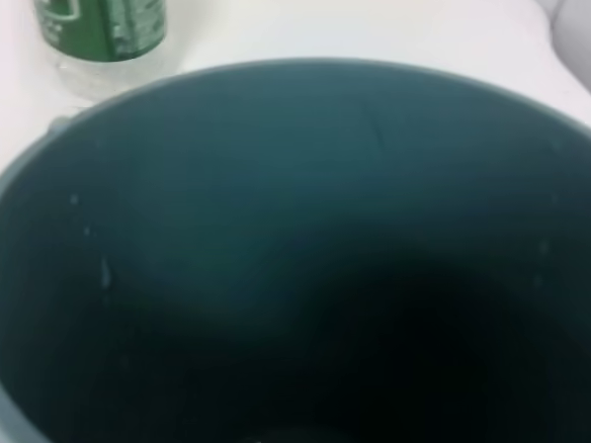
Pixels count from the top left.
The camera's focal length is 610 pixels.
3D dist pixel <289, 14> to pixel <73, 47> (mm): 143
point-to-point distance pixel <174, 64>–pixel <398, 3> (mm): 158
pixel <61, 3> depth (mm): 261
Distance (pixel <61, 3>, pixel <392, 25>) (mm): 199
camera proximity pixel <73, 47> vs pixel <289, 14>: pixel <73, 47>
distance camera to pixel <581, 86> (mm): 354
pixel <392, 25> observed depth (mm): 378
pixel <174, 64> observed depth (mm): 324
